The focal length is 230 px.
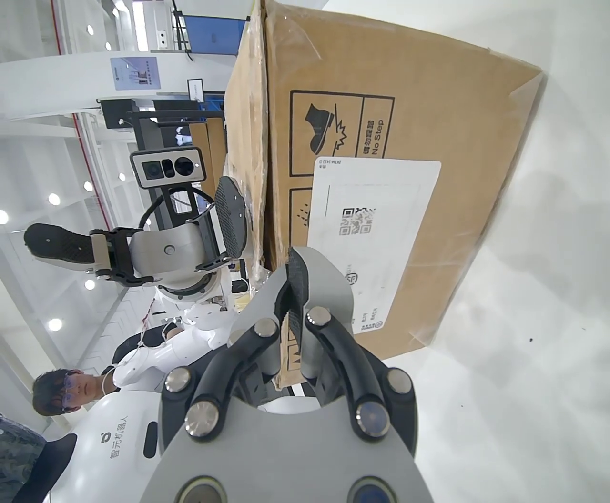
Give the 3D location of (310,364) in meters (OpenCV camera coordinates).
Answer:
(0.003, 0.042, 0.083)

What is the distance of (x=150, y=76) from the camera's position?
298.5 cm

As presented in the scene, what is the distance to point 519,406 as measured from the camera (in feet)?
0.51

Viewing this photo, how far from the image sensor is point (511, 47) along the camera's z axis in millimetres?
125

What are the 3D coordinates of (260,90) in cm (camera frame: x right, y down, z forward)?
(-1.5, -6.1, 8.8)

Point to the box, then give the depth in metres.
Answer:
(381, 119), 0.102 metres

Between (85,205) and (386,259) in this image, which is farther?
(85,205)

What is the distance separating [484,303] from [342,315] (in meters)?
0.16

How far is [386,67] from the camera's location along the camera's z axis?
0.09 m

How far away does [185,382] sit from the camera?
65 millimetres

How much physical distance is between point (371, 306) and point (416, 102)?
0.424ft

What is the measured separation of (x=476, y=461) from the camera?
0.20 m

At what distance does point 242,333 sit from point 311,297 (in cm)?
2.8

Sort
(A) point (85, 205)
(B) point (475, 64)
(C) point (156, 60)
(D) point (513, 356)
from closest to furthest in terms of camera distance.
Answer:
(B) point (475, 64)
(D) point (513, 356)
(C) point (156, 60)
(A) point (85, 205)

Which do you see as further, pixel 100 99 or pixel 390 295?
pixel 100 99

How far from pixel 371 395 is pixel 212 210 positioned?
17.4cm

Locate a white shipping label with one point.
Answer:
(375,218)

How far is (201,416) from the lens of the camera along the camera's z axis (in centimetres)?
5.4

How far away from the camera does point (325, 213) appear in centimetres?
11.9
